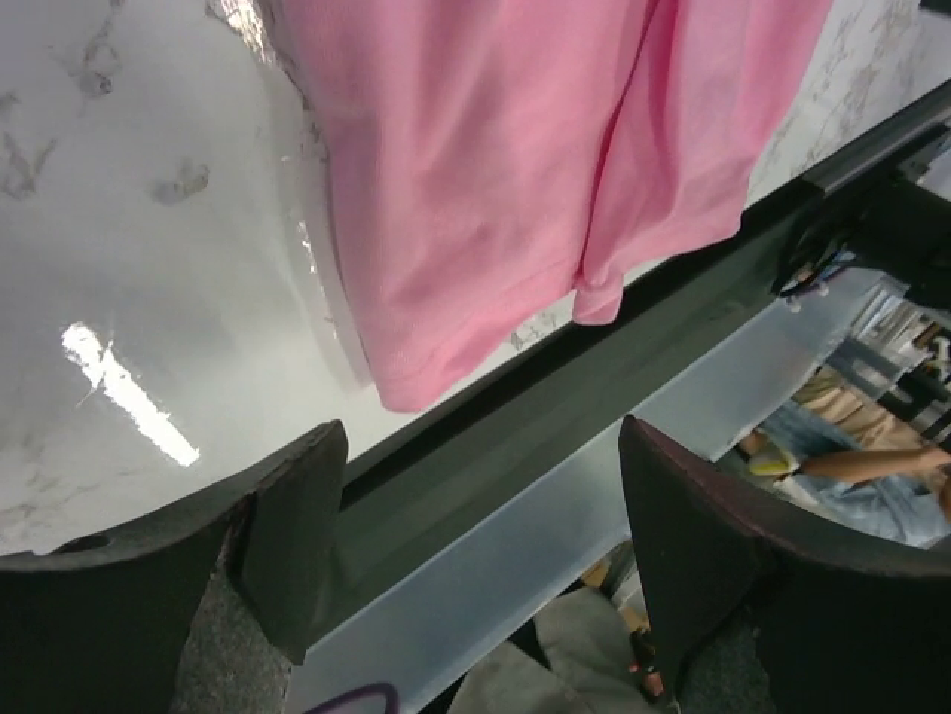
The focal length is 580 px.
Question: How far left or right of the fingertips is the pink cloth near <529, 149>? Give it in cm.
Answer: 1.5 cm right.

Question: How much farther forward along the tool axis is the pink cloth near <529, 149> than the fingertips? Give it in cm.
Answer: About 7.1 cm.

